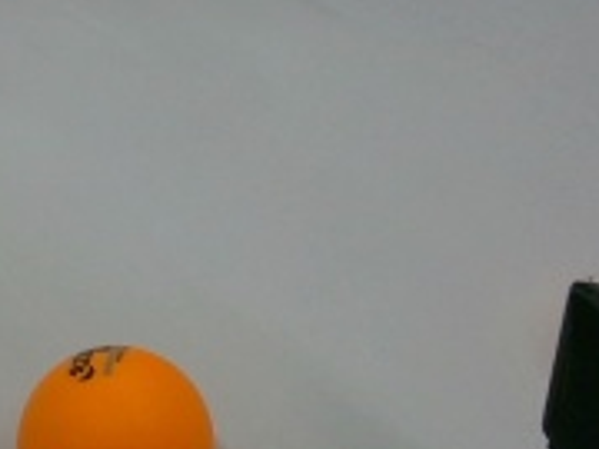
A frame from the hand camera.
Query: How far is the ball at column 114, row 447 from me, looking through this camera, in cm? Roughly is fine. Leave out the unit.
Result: 13
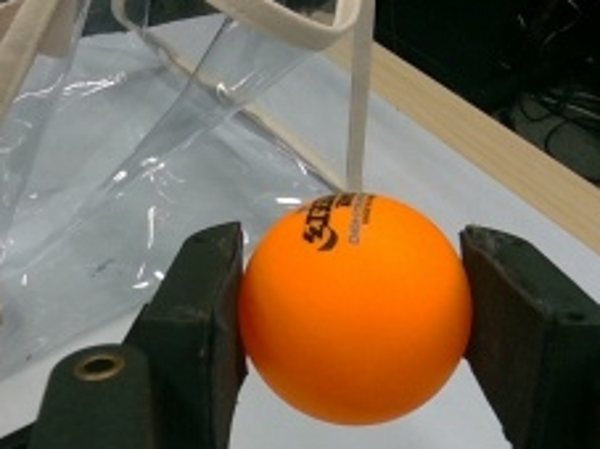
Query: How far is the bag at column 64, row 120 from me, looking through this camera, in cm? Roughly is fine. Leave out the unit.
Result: 40
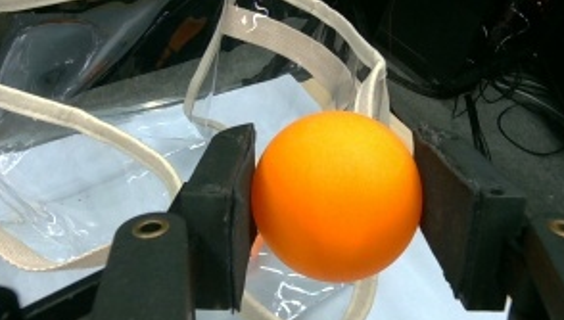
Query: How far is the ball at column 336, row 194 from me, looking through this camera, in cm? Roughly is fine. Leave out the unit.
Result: 9
